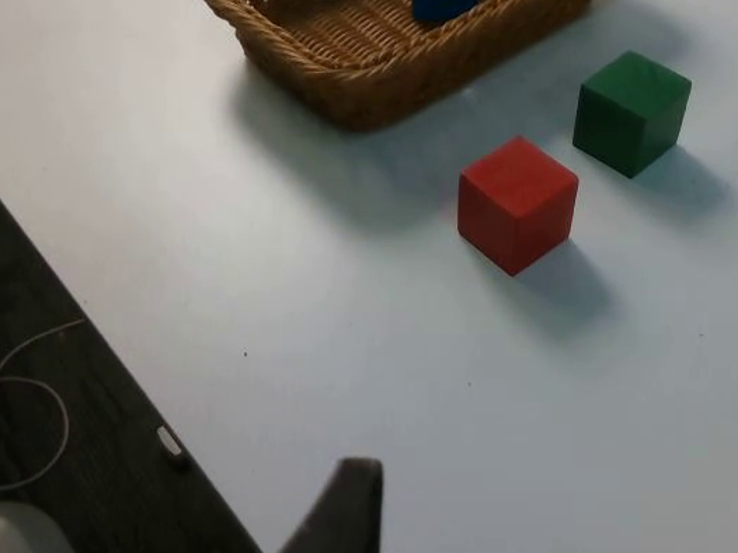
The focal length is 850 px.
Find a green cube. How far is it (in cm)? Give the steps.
Position in the image: (633, 104)
Edge pixels: (580, 88), (677, 137)
Apparent span = √((677 − 580)² + (137 − 88)²) = 109 px
Actual span ≈ 7.3 cm
Distance = focal length × actual span / apparent span = 850 × 7.3 / 109 = 56.9 cm
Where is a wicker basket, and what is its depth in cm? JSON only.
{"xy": [314, 0], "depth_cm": 66.4}
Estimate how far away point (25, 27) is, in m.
0.665
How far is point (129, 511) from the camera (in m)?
1.212
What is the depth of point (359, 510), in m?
0.098
